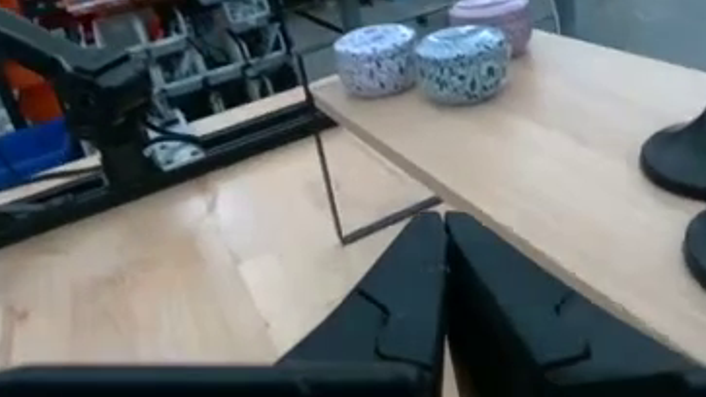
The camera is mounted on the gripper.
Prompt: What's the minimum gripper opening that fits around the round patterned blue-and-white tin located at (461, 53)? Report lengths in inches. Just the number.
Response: 2.4

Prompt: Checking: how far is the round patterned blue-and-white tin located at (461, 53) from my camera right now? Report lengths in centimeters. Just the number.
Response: 39.9

